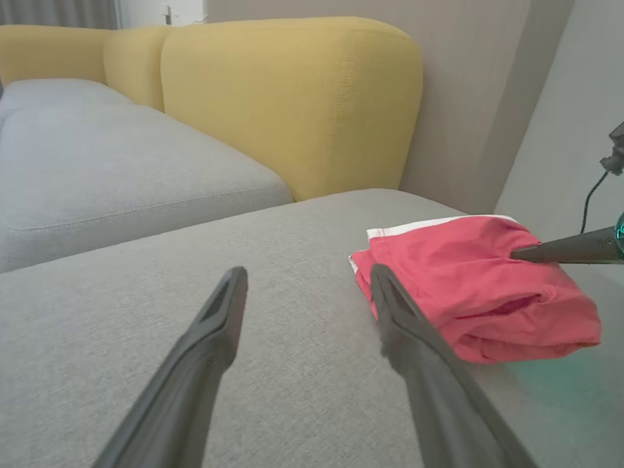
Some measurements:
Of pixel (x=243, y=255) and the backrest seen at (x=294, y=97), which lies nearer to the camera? Pixel (x=243, y=255).
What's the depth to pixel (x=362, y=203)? 56.5 centimeters.
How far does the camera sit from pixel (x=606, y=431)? 23.3 centimeters.
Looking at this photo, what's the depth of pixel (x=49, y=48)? 204.4 centimeters.
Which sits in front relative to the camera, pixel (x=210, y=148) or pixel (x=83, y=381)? Pixel (x=83, y=381).
